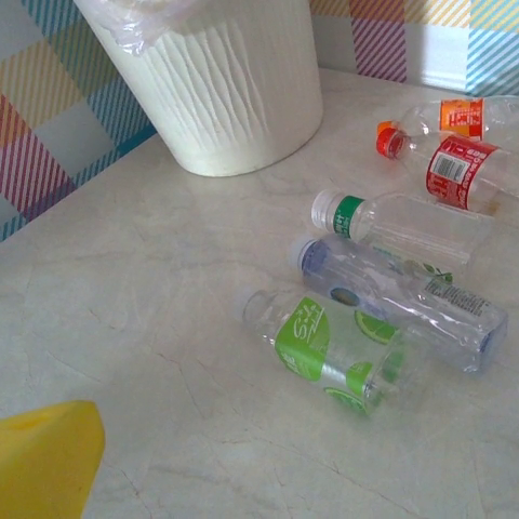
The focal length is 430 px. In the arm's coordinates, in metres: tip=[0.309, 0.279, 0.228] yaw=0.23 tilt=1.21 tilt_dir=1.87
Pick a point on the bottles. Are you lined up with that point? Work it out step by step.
Bottles: pixel (328, 353)
Where the gripper would land if lowered straight down: below the image
Offset right in the image ≈ -0.019 m
Offset up in the image ≈ 0.109 m
Image right, in the arm's axes = (cos(yaw), sin(yaw)) = (cos(0.23), sin(0.23)) = (0.974, 0.228)
Image up, in the arm's axes = (-sin(yaw), cos(yaw)) = (-0.228, 0.974)
Move = offset right * image right + offset up * image up = -0.019 * (0.974, 0.228) + 0.109 * (-0.228, 0.974) = (-0.043, 0.102) m
New position = tip + move = (0.309, 0.279) + (-0.043, 0.102) = (0.266, 0.381) m
Length of the move = sqrt((-0.043)^2 + 0.102^2) = 0.111 m
Lined up (within 0.02 m)? 0.111 >= 0.02, so no
